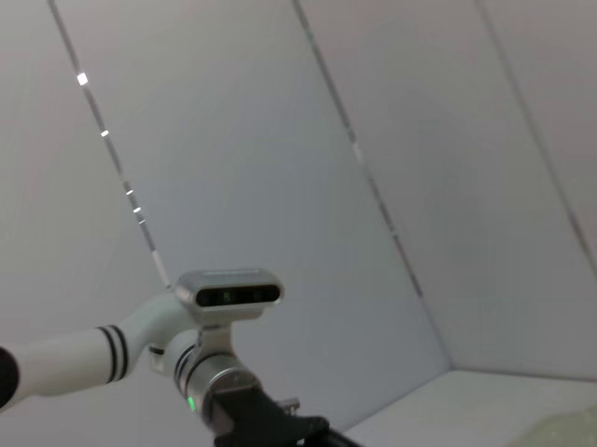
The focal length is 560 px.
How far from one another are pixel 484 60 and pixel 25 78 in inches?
27.00

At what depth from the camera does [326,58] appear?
1.07 metres

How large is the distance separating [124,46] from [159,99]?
10.2 centimetres

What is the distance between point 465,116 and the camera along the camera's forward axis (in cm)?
79.1

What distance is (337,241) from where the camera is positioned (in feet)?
3.26

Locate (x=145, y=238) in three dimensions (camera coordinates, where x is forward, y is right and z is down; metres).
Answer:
(0.914, -0.258, 0.022)

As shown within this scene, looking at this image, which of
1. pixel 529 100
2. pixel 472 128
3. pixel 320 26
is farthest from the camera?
pixel 320 26

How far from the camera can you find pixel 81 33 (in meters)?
0.92

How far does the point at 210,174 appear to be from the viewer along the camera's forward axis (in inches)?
37.41

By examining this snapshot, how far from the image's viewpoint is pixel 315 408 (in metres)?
0.95

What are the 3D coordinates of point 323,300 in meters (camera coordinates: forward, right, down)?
(0.977, 0.032, 0.131)

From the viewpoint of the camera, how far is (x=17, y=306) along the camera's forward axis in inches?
33.69

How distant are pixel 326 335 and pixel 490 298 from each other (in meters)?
0.28

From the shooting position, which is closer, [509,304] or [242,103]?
[509,304]

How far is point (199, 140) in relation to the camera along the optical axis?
95.0 centimetres

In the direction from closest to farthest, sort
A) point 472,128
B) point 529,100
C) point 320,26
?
point 529,100
point 472,128
point 320,26

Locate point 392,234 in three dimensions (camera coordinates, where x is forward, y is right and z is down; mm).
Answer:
(1024, 159, 17)

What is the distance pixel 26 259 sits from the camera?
0.87 m

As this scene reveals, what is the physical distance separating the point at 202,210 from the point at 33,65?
1.135 ft

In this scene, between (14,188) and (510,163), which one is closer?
(510,163)

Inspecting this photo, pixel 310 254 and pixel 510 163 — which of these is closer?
pixel 510 163

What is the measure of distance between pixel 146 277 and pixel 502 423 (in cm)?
56.3

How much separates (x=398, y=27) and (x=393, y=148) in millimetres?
210
